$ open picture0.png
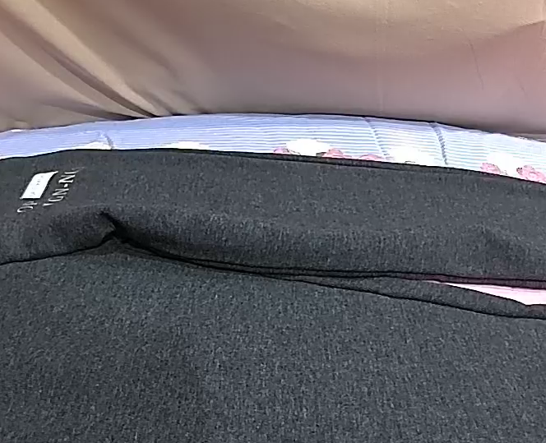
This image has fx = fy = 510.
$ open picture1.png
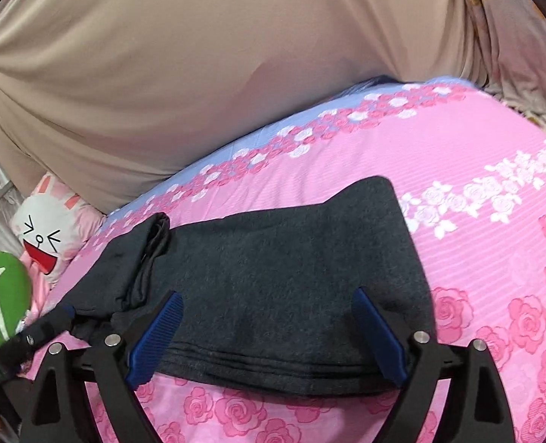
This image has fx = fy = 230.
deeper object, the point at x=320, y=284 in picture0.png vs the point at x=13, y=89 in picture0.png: The point at x=13, y=89 in picture0.png.
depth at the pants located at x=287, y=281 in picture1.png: 164 mm.
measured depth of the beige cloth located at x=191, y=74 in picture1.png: 369 mm.
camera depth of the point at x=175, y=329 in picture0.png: 214 mm.
